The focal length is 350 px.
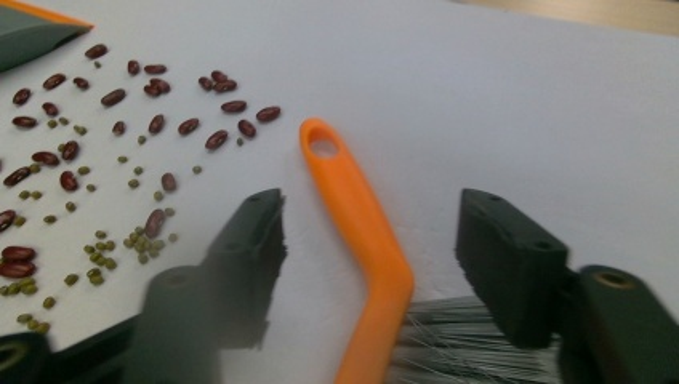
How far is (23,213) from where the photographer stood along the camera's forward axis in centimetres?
19.0

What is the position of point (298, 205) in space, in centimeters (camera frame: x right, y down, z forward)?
(-2.1, 0.8, 18.2)

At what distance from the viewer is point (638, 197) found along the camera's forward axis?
0.173m

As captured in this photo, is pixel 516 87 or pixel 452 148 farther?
pixel 516 87

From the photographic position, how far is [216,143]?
0.208 metres

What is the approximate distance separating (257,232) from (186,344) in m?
0.029

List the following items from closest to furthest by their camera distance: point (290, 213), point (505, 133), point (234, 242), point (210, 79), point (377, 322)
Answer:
1. point (234, 242)
2. point (377, 322)
3. point (290, 213)
4. point (505, 133)
5. point (210, 79)

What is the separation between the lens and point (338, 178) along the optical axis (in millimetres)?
182

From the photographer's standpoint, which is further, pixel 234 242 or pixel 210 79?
pixel 210 79

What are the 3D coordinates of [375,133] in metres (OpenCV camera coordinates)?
(0.022, -0.035, 0.209)

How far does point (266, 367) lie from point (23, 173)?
0.189m

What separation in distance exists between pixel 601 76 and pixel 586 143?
65mm

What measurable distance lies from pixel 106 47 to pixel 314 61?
175 millimetres

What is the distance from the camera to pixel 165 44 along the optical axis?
0.282 metres

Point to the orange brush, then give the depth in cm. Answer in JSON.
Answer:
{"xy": [361, 232], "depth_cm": 16.2}

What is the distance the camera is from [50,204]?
19.3 cm

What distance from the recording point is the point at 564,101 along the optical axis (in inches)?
8.43

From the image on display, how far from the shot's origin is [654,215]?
16.7 centimetres
